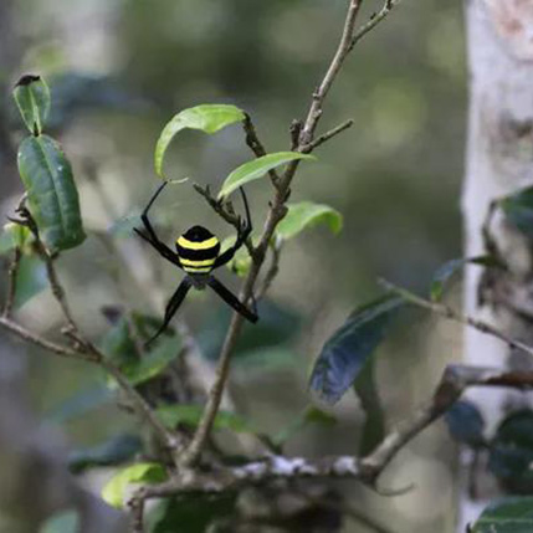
How wide is the green leaf at (51,193) where the fingers would close on it? (in centimeters) Tell me briefly.
Answer: Around 1.3 centimetres across.
What is the longest dimension of the green leaf at (51,193)? (in centimeters) Tell me briefly.
Answer: around 3.1 centimetres
How far away from the viewer does the spider at (198,261) sit? (in centimeters) Tell me briefly.
Answer: Around 45.4 centimetres.
I'd like the distance from the camera to the thin twig at (486,329). (in centimeters) Tell me briefly.
Answer: Around 54.0 centimetres.
What is the Euclidean distance between the green leaf at (51,193) and the spider at (198,261)? (in centimeters) Tell me briefly.
Answer: Estimated: 4.3 centimetres.
Range to the green leaf at (51,193)? (in centimeters) Tell me briefly.
Answer: Around 45.9 centimetres.
